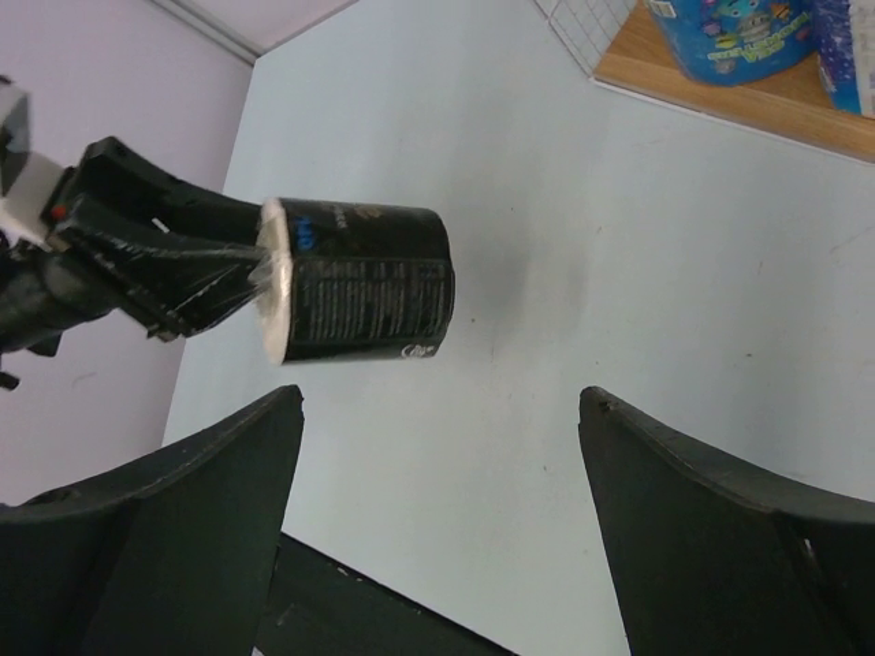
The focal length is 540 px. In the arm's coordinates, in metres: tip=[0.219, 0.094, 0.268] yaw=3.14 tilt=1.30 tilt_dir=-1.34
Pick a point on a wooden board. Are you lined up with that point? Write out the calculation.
Wooden board: pixel (788, 103)
Where the gripper would land if it went straight down: (702, 458)
Gap right in the image ≈ 0.091 m
Gap up in the image ≈ 0.211 m
Image right, in the arm's axes = (cos(yaw), sin(yaw)) = (cos(3.14), sin(3.14)) = (-1.000, 0.002)
Image up, in the arm's axes = (-sin(yaw), cos(yaw)) = (-0.002, -1.000)
Move = gap right × image right + gap up × image up = 0.091 × (-1.000, 0.002) + 0.211 × (-0.002, -1.000) = (-0.091, -0.211) m
Target = tip + move = (0.219, 0.094) + (-0.091, -0.211) = (0.128, -0.117) m
Distance to move = √((-0.091)² + (-0.211)²) = 0.230 m
Lined up (within 0.02 m)? 0.230 ≥ 0.02, so no
